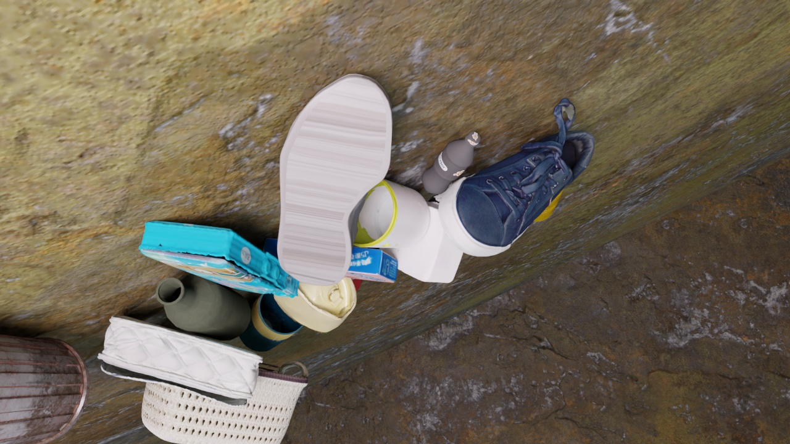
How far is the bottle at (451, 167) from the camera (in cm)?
68.8
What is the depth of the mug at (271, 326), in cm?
93.7
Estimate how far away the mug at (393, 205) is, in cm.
68.1
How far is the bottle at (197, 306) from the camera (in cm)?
71.9
